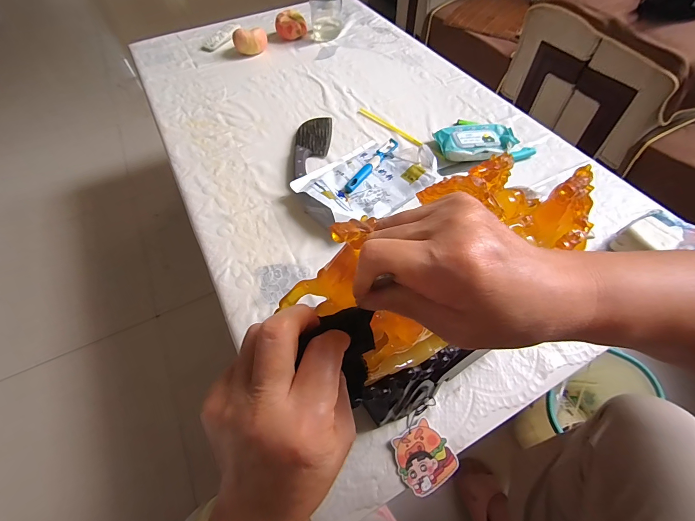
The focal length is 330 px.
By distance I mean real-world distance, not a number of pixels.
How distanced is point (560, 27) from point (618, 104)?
0.303m

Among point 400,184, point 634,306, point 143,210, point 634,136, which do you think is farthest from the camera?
point 143,210

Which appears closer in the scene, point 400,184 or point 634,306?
point 634,306

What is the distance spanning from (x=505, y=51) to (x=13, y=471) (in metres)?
2.004

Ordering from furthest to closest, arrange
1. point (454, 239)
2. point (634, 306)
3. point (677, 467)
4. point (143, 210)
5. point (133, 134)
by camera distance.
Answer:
point (133, 134), point (143, 210), point (677, 467), point (634, 306), point (454, 239)

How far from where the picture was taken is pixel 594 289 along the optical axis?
6.48 inches

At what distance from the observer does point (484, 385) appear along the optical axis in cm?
45.3

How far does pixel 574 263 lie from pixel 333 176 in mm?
555

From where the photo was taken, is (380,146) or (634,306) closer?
(634,306)

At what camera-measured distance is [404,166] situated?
0.699 meters

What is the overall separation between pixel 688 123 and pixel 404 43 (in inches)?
34.81

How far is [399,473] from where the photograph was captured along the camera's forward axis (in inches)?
15.79

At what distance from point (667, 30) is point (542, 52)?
0.314m

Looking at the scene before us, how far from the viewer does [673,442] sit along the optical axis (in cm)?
43.4

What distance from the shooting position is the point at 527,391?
0.449 meters

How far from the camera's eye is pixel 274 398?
15.9 centimetres

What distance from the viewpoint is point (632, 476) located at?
1.459 feet

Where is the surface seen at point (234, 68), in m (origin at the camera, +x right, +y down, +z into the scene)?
(-0.324, -0.550, 0.949)

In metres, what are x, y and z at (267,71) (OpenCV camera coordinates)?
(-0.226, -0.535, 0.940)

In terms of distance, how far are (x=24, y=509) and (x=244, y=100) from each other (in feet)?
3.887

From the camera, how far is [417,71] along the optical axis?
0.932 metres

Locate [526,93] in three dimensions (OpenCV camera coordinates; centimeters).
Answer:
(67.5, -63.0, 125.3)

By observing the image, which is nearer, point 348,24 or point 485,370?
point 485,370
